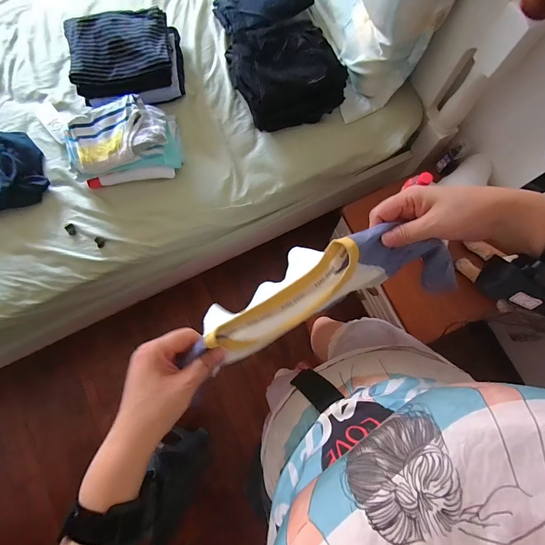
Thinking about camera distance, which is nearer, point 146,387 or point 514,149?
point 146,387

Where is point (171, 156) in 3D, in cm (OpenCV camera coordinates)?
(-25.4, -29.3, 78.7)

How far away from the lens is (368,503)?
0.174 metres

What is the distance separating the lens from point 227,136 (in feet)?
2.727

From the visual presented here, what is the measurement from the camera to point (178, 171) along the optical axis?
2.695 ft

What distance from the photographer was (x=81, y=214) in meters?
0.807

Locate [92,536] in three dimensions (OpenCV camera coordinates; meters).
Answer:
(-0.137, 0.201, 0.237)

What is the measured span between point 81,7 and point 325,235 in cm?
98.3

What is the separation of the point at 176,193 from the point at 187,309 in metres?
0.605

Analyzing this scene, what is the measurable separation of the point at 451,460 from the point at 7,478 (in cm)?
165.4

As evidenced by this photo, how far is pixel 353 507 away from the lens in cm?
17.6

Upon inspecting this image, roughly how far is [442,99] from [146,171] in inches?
31.18

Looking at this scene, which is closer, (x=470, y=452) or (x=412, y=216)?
(x=470, y=452)

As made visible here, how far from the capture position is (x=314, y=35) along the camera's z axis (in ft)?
2.486

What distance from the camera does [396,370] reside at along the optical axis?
354 mm

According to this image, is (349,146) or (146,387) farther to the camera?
(349,146)

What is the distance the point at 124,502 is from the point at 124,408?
7.3 centimetres

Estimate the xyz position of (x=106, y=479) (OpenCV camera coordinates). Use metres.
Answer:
(-0.134, 0.167, 0.251)

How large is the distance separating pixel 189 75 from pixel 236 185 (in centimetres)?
34.3

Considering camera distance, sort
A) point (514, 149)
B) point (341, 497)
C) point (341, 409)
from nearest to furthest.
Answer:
point (341, 497)
point (341, 409)
point (514, 149)

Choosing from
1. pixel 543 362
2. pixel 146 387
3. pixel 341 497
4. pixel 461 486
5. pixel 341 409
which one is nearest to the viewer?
pixel 461 486

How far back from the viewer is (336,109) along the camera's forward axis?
82.8cm

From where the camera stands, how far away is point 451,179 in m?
0.883
